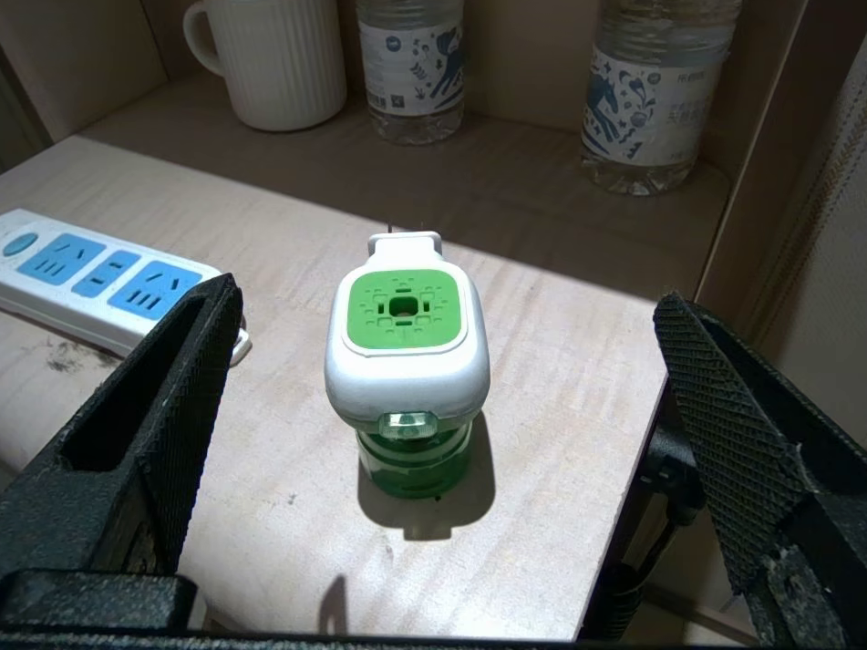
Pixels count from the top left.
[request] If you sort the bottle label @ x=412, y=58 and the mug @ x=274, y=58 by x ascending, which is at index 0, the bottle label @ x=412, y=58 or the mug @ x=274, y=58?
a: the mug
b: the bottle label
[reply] a
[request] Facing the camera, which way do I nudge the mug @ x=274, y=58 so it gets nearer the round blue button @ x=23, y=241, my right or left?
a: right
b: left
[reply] a
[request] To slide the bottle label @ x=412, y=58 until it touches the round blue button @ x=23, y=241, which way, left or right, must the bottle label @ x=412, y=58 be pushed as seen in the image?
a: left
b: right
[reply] a
